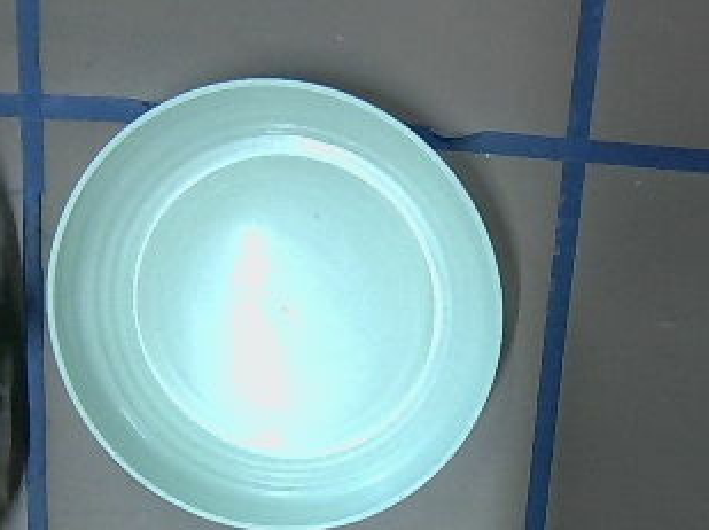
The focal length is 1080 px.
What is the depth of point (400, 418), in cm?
48.7
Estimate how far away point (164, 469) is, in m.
0.48
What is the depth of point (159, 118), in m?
0.44
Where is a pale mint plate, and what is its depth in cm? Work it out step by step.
Location: (274, 281)
Edge pixels: (111, 143), (437, 469)
Span in the image = sqrt((437 - 111)^2 + (469 - 143)^2) = 461 px
Real span ≈ 19.5 cm
Distance = focal length * real span / span in the image = 1080 * 19.5 / 461 = 45.7 cm
